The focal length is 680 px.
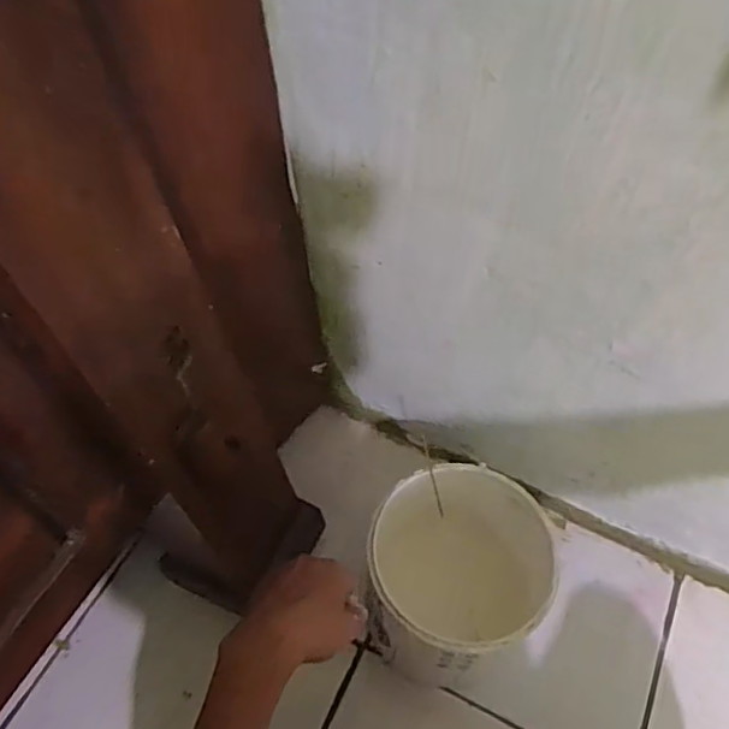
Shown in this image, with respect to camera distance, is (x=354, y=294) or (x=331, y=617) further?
(x=354, y=294)

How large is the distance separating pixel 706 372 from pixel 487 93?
30.1cm

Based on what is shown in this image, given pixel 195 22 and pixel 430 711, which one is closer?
pixel 195 22

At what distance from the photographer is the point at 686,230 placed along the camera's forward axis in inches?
19.47

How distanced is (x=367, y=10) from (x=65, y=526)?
441 millimetres

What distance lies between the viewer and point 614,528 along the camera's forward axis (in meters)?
0.845

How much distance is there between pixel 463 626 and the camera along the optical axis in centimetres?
76.2

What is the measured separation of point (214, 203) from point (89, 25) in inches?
8.47

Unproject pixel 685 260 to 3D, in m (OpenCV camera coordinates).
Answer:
(0.242, -0.078, 0.511)

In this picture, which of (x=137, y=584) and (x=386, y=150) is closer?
(x=386, y=150)

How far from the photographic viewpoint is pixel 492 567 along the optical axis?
76.8cm

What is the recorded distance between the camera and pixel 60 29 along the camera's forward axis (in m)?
0.339

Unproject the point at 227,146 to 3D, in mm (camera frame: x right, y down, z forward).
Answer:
(-110, -176, 546)

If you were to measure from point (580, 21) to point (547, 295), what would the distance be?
0.791 ft

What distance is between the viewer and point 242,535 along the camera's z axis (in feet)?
2.365

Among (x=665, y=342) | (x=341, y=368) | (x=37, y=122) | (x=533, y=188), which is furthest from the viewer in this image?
(x=341, y=368)

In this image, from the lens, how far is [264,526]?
0.739 m

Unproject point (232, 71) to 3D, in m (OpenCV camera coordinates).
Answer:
(-0.100, -0.223, 0.515)

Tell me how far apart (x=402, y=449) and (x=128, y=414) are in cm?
51.0

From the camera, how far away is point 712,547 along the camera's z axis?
2.570ft

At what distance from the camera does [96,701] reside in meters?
0.737

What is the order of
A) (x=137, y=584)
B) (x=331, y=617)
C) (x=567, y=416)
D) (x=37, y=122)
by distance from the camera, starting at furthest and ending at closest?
(x=137, y=584) → (x=567, y=416) → (x=331, y=617) → (x=37, y=122)

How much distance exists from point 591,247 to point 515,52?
0.168 m
